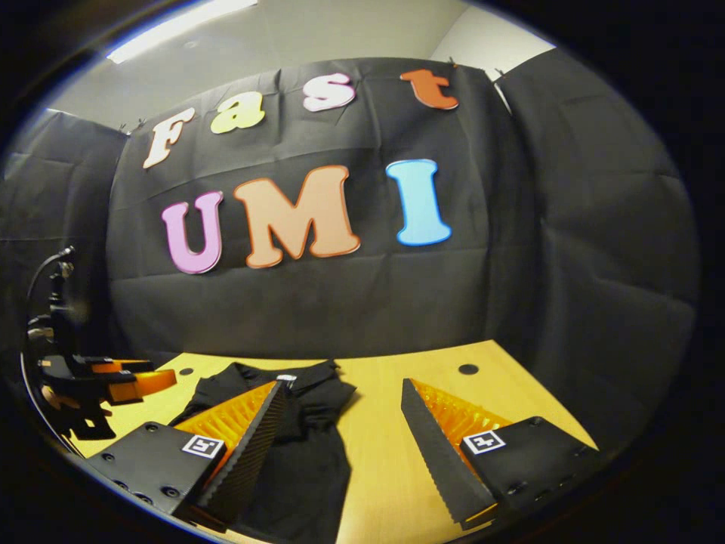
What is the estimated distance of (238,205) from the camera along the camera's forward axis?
2.389 feet

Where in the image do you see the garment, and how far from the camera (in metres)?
(302,452), 0.295 metres

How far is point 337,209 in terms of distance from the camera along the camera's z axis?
74.3cm

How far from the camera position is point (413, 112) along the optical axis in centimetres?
73.3

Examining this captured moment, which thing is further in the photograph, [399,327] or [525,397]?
[399,327]

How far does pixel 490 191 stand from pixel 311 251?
25.96 inches

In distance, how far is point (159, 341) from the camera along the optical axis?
0.740 m

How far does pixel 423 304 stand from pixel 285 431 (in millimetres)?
578

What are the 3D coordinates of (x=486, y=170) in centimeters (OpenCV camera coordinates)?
(45.2, -42.0, 74.8)

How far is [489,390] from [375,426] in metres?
0.269

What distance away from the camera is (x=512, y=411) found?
1.135 ft

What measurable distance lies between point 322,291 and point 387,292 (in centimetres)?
20.3

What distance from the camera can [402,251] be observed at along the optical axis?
29.90 inches

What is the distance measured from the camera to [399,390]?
503mm

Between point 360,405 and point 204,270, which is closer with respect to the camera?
point 360,405

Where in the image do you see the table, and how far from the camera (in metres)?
(378, 439), 0.340 metres

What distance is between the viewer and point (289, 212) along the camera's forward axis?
736 mm

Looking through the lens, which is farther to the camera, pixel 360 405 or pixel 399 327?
pixel 399 327

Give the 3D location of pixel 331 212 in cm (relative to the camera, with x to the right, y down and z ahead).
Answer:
(-8.9, -20.9, 74.3)
